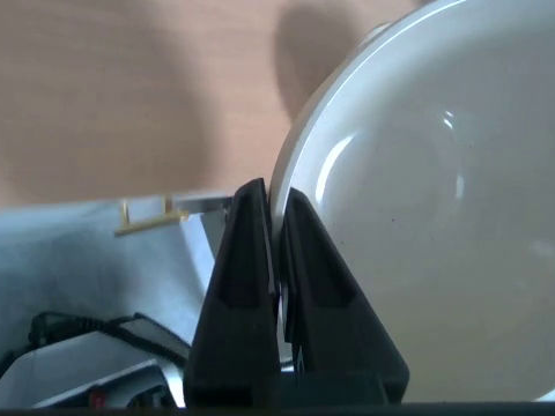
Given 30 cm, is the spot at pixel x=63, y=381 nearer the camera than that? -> No.
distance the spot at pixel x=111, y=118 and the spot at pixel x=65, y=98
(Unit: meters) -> 0.022 m.
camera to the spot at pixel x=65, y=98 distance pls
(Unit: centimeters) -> 16.8 cm.
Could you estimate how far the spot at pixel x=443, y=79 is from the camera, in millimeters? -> 166 mm.
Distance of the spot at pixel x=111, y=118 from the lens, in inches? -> 7.2 in.
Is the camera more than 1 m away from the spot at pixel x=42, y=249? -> No.
